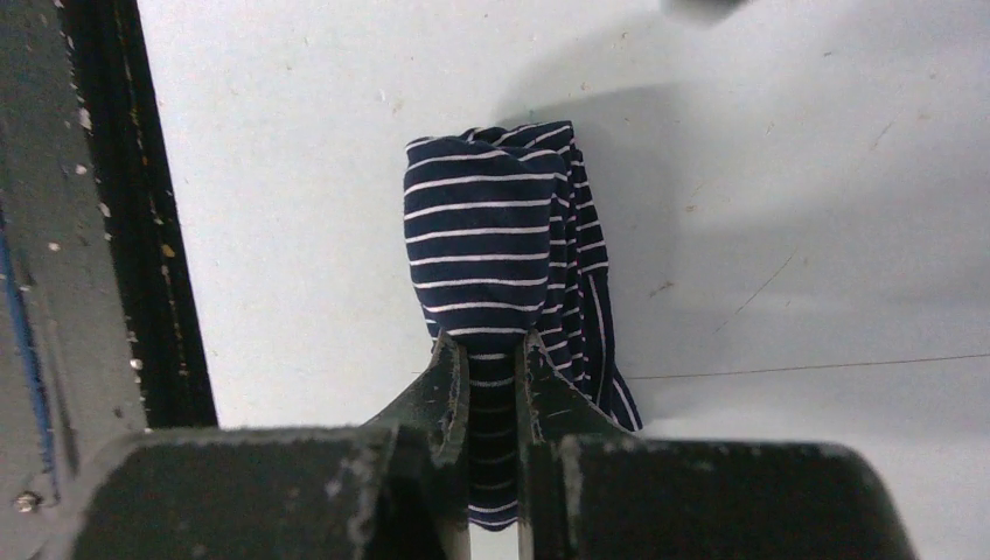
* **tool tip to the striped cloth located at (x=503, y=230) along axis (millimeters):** 6
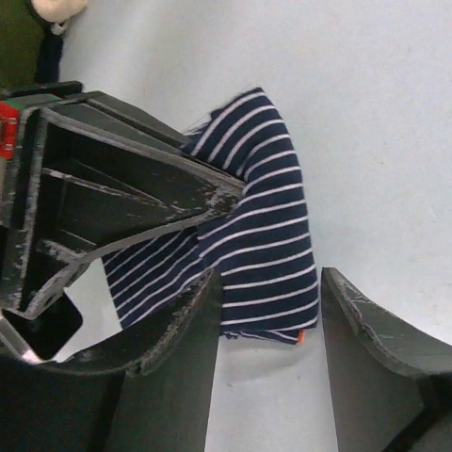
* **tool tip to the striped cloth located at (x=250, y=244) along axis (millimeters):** 19
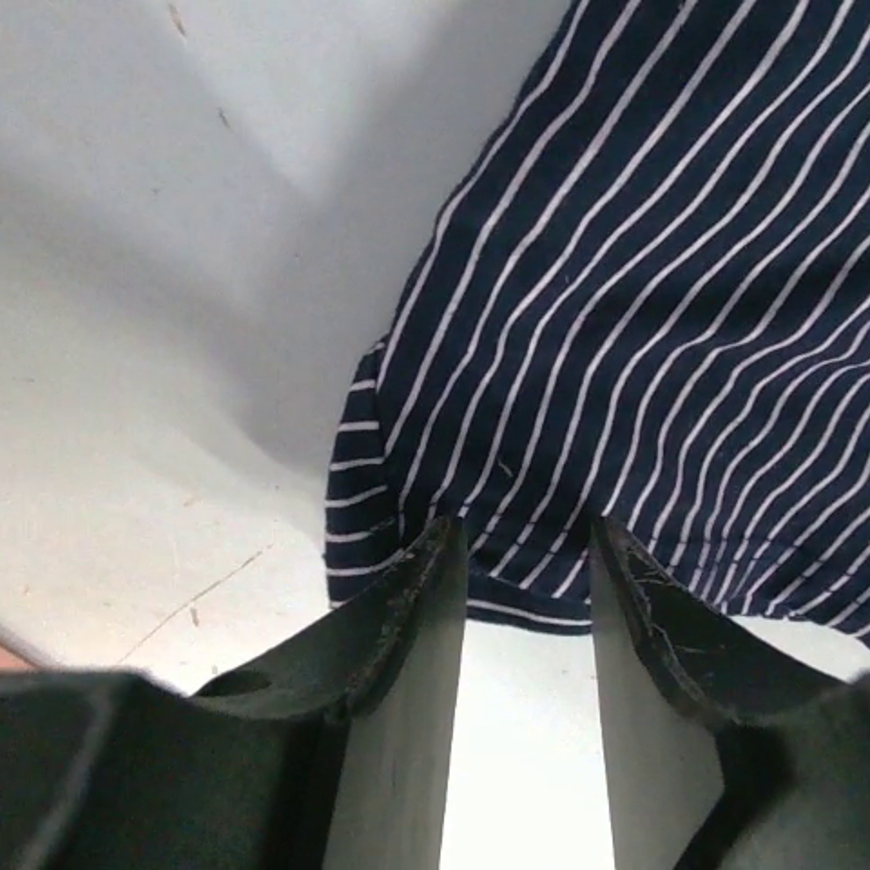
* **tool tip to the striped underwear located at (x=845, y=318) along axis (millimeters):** 22
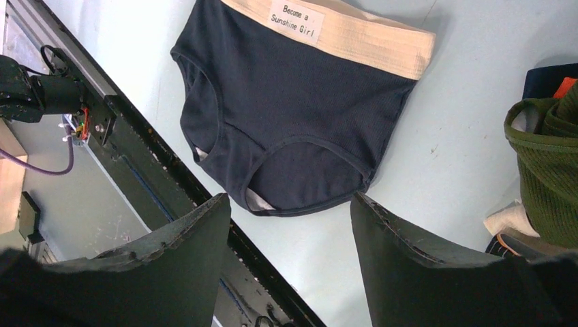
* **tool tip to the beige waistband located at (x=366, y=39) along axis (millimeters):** 170
